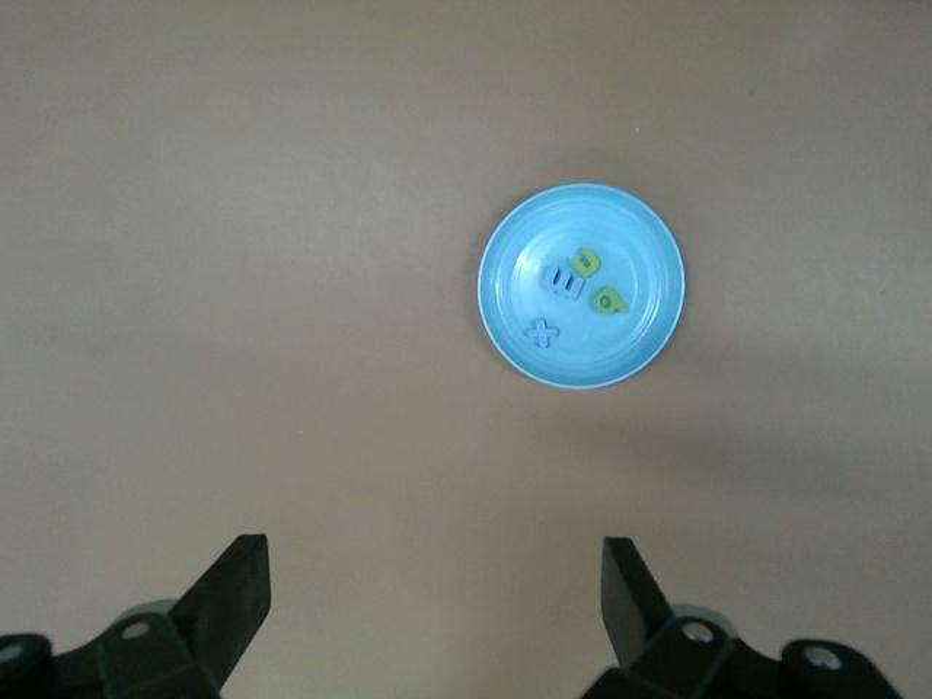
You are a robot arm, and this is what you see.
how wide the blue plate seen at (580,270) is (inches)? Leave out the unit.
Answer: 7.8
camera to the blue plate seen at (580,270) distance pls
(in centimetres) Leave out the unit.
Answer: 56.4
